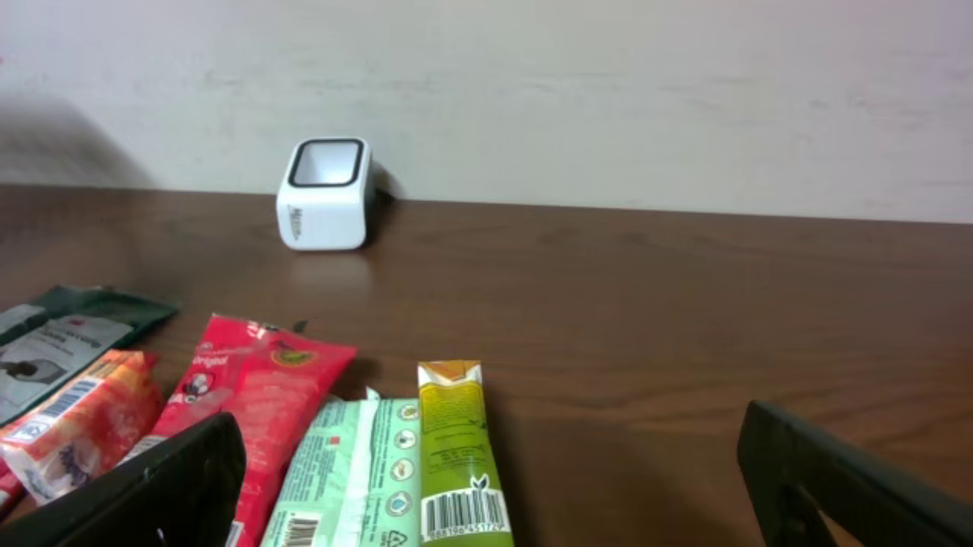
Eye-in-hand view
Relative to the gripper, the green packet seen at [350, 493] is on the left.
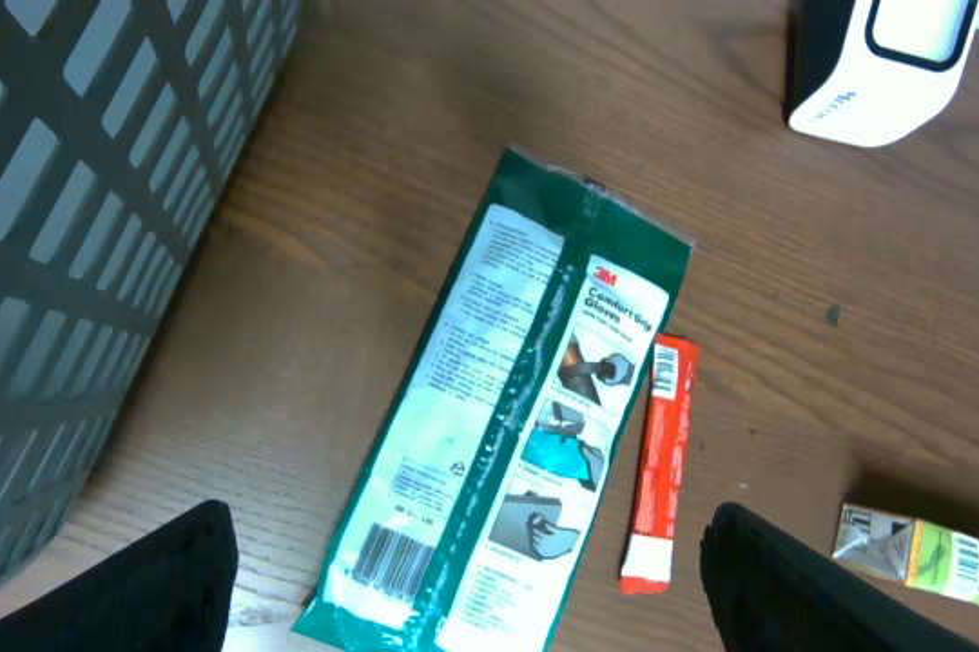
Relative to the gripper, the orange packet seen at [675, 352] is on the right.
